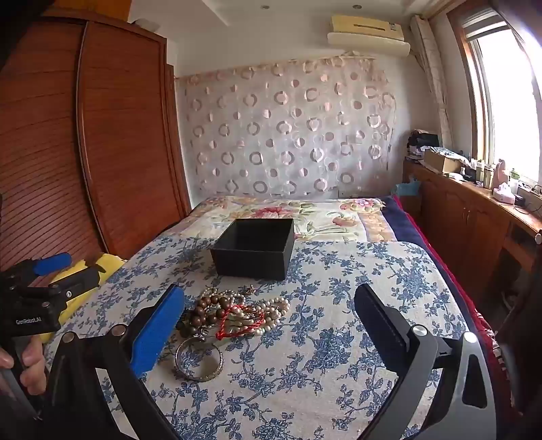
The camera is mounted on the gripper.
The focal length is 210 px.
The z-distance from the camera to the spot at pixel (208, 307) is 10.2 in.
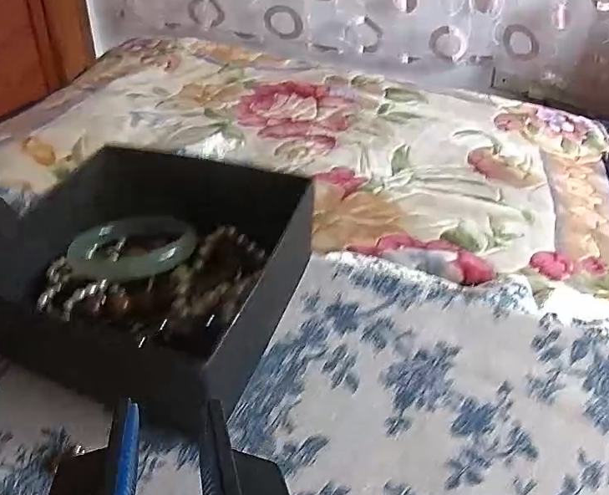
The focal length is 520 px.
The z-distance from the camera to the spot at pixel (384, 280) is 11.1 in.
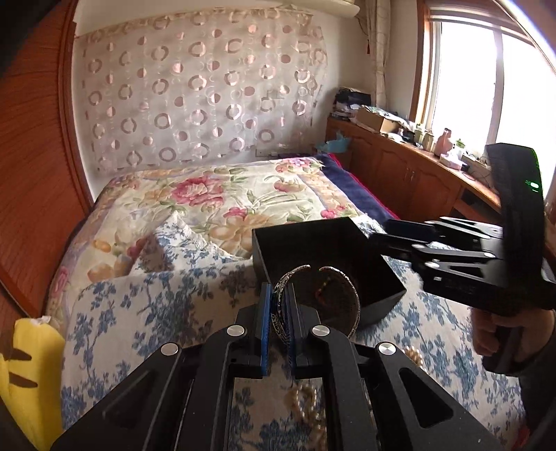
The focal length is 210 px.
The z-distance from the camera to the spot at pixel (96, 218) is 27.5 in.
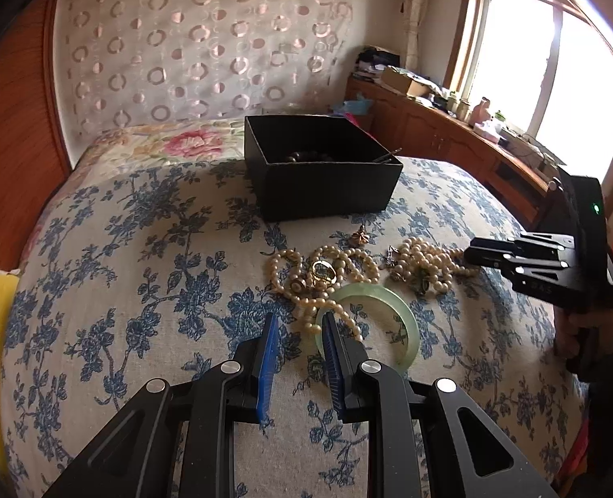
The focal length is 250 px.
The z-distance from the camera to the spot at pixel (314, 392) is 4.8 in.
